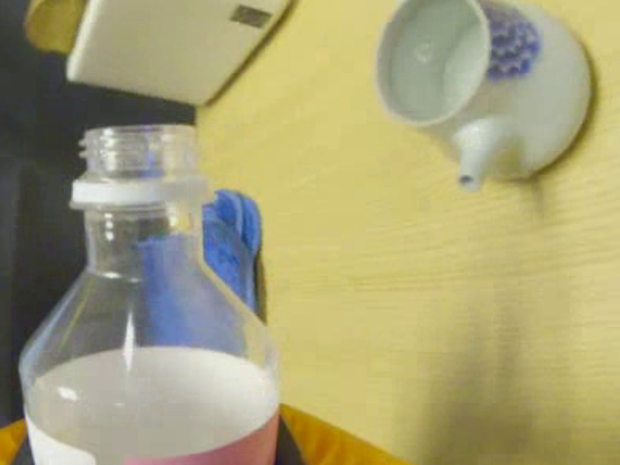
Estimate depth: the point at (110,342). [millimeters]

98 mm.

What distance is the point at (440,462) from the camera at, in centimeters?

24.2 cm.

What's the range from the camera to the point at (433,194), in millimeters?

278 mm.

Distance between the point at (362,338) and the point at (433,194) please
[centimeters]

10.9 cm.

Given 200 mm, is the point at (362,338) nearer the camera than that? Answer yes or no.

No.

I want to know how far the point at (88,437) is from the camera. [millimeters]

90 mm.

